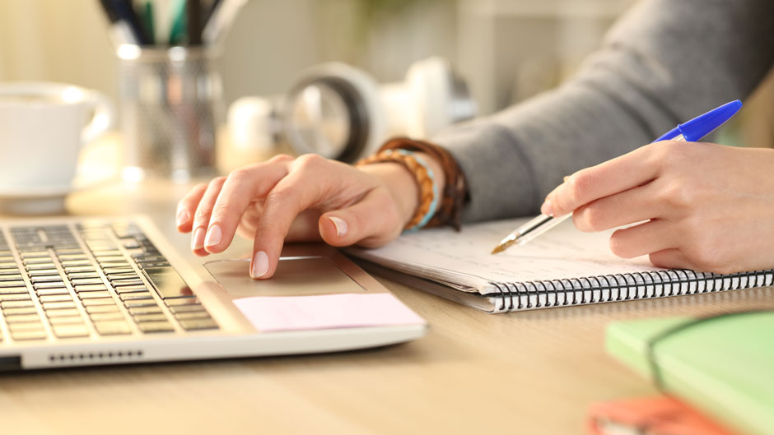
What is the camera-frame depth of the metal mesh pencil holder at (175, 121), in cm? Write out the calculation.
Edge pixels: (172, 46), (172, 180)
Physical size parallel to the image plane ≈ 17.9 cm
Size in pixels = 180 - 46 = 134 px
Focal length ≈ 800 px
Depth = focal length · physical size / size in pixels = 800 · 17.9 / 134 = 106.9 cm
